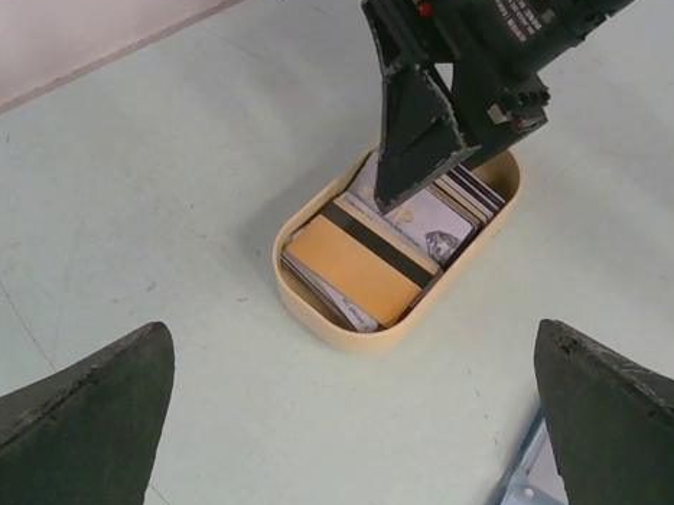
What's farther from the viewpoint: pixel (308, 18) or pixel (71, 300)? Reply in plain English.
Pixel (308, 18), I'd say.

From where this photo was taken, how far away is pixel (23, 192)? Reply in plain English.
Maybe 0.455 m.

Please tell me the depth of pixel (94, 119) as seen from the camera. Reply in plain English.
It's about 0.488 m away.

